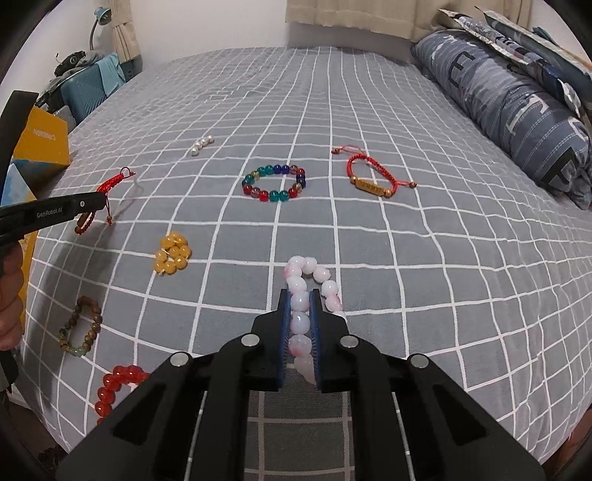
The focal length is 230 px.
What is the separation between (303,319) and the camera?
11.5cm

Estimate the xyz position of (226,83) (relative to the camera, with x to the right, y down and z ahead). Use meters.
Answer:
(-0.228, -0.474, 0.542)

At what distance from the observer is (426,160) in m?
0.286

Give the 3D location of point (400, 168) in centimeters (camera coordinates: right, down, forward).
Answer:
(12.5, -9.2, 26.1)

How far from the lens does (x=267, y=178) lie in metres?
0.238

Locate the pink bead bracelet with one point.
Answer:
[315,276]

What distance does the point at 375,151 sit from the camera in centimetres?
28.8

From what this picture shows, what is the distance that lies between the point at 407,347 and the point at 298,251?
0.359 feet

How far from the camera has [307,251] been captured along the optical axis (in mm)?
178

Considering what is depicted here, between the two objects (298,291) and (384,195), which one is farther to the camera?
(384,195)

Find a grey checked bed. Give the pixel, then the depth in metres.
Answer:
(407, 281), 0.165 metres

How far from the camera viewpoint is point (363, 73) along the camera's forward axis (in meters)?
0.625

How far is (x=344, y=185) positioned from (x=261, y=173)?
0.091 m

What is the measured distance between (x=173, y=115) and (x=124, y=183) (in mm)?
263

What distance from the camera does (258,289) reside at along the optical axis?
0.158m

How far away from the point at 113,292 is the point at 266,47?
3.681 feet

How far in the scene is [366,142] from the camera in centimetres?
30.5

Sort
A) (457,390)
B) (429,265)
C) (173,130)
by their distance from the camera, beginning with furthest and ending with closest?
(173,130) > (429,265) > (457,390)

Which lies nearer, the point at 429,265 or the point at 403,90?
the point at 429,265
